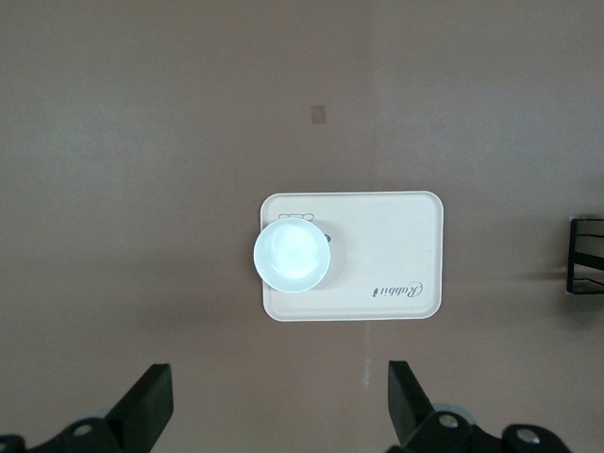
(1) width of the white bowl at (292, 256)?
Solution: ~11.9 cm
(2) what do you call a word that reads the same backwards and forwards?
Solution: a palindrome
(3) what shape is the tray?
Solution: it's a rectangle with rounded corners.
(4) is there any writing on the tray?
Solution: yes, there's some dark lettering on it.
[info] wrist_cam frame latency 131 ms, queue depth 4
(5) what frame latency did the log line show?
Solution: 131 ms
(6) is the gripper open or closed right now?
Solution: it's open
